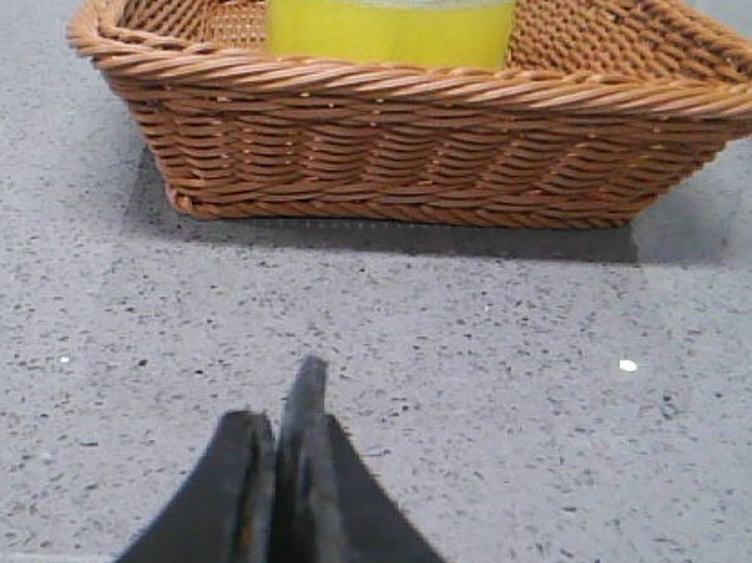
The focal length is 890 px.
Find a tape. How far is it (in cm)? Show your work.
Pixel: (336, 6)
Edge pixels: (268, 0), (512, 18)
Size in pixels = sqrt((512 - 268)^2 + (18 - 0)^2) = 245 px
True size: about 10.4 cm
Distance from the camera = focal length * true size / size in pixels = 890 * 10.4 / 245 = 37.8 cm
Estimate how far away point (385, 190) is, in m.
0.309
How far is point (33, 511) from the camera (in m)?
0.193
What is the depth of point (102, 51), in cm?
26.5
